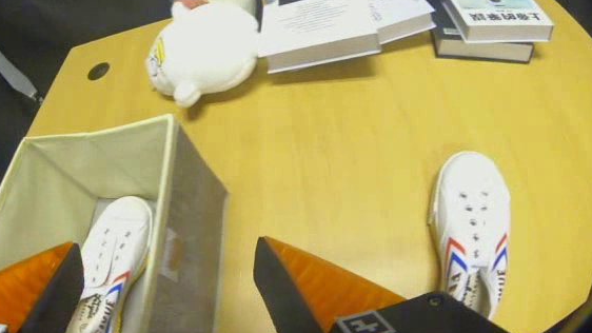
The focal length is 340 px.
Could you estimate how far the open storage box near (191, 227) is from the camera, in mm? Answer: About 286 mm
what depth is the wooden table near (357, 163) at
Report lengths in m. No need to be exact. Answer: About 0.42 m
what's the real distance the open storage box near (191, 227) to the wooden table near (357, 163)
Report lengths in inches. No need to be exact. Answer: About 9 in
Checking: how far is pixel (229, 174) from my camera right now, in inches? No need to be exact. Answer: About 17 in
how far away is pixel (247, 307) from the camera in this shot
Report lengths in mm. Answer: About 349 mm
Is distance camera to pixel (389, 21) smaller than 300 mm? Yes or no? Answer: No
